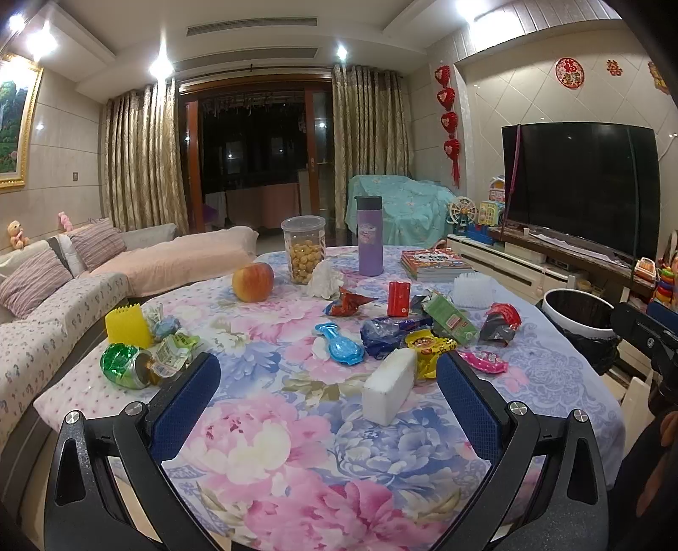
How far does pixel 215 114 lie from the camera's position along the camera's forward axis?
2814 mm

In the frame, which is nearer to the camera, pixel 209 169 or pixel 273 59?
pixel 273 59

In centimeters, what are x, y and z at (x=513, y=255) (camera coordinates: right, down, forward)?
(121.3, -15.0, 137.4)

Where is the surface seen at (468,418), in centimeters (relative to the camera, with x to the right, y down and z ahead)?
(5.1, 5.0, 7.3)

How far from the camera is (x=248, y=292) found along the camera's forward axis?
0.520 m

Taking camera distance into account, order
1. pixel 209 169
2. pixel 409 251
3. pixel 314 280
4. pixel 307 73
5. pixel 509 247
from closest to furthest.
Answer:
pixel 314 280 → pixel 409 251 → pixel 509 247 → pixel 307 73 → pixel 209 169

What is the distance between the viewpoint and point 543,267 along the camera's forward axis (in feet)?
3.718

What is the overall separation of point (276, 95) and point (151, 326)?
11.312 ft

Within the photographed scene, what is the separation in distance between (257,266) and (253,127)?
348.3 cm

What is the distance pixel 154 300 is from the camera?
54.5 cm

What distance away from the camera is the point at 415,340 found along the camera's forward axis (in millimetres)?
309

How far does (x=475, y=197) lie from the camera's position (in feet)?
6.594

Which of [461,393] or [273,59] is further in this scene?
[273,59]

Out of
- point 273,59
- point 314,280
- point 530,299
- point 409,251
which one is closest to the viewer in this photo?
point 314,280

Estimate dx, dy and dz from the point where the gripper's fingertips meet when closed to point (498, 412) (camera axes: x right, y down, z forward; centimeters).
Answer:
(5.5, 0.7, -6.9)

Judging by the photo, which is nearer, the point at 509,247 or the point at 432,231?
the point at 509,247

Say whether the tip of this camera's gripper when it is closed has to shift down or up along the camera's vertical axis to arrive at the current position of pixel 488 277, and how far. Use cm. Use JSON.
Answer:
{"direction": "up", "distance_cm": 3.8}

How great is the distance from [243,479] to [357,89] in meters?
3.214

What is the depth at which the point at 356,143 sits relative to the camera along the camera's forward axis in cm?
260.7

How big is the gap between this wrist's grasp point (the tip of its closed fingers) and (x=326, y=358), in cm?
22.9

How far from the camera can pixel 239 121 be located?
10.036 feet

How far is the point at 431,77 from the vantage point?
204.8cm

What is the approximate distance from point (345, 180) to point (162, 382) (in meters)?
2.744

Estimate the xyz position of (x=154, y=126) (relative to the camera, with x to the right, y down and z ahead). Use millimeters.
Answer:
(-1813, -1603, 1967)

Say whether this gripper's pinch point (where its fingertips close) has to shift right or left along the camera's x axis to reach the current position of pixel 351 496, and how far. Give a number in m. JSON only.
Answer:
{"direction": "right", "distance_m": 0.021}

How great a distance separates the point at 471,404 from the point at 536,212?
1.830 meters

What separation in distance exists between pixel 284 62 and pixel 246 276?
9.343 ft
